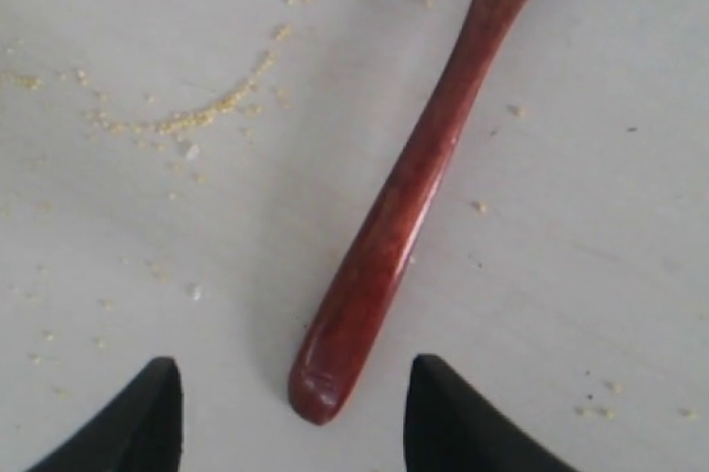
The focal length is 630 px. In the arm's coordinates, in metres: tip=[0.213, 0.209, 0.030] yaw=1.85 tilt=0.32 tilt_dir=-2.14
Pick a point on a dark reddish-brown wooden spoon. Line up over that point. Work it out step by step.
Dark reddish-brown wooden spoon: at (329, 363)
Spot straight below the gripper: (321, 351)
Gap right in the image ≈ 0.002 m
Gap up in the image ≈ -0.003 m
Image right, in the arm's axes = (cos(yaw), sin(yaw)) = (cos(1.85), sin(1.85)) = (-0.276, 0.961)
Image up, in the arm's axes = (-sin(yaw), cos(yaw)) = (-0.961, -0.276)
Move = gap right × image right + gap up × image up = 0.002 × (-0.276, 0.961) + (-0.003) × (-0.961, -0.276) = (0.002, 0.003) m
Goal = tip + move = (0.213, 0.209) + (0.002, 0.003) = (0.215, 0.212) m
Distance to move = √(0.002² + 0.003²) = 0.004 m
Lined up already (within 0.02 m)? 0.004 < 0.02, so yes
